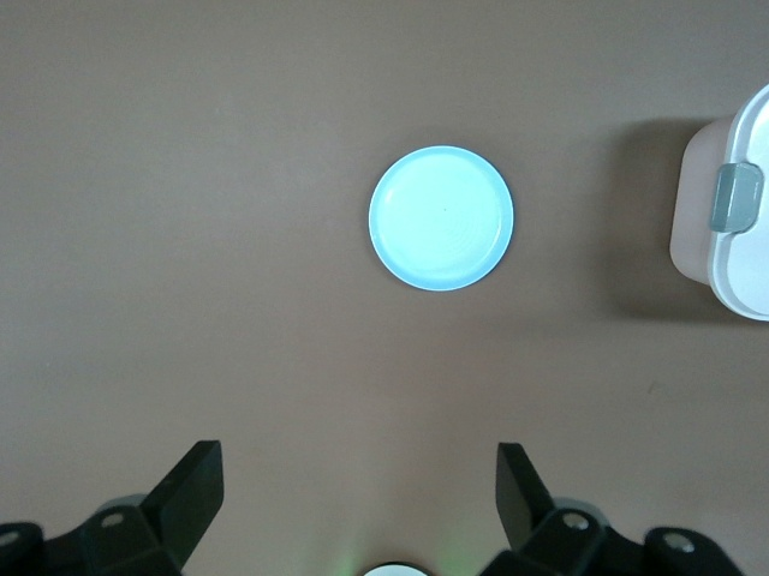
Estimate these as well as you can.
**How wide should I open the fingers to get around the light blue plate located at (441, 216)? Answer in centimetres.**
Approx. 18.6 cm

